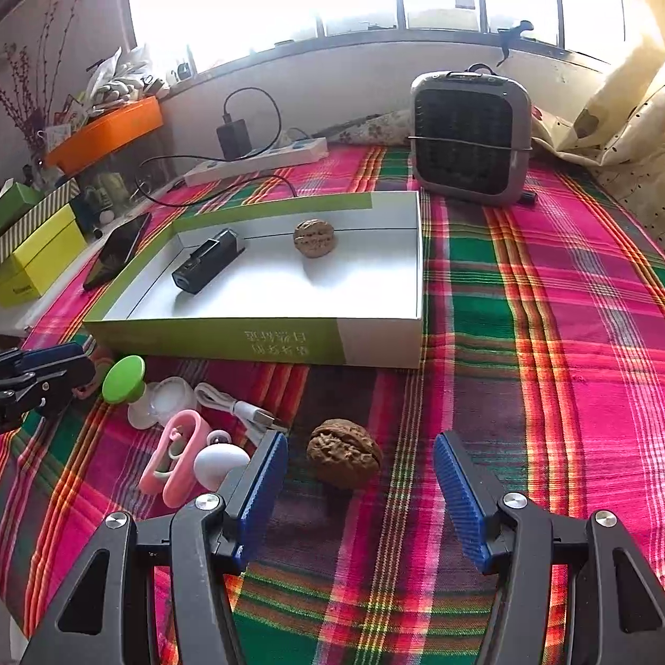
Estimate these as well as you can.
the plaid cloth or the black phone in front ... the plaid cloth
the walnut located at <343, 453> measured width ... 0.029m
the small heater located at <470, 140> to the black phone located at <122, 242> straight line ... 0.426m
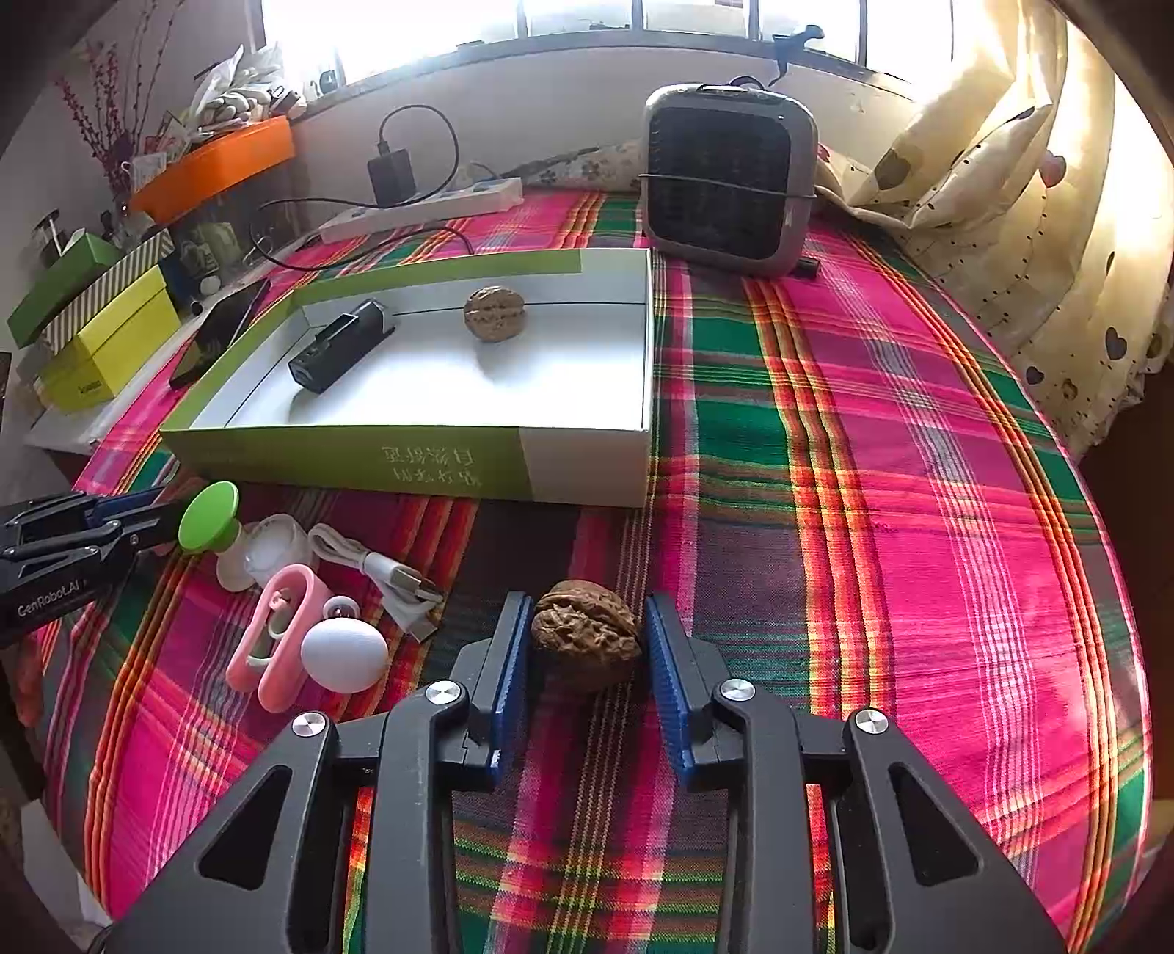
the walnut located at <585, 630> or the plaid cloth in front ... the walnut
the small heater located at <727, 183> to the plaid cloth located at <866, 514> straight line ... 0.213m
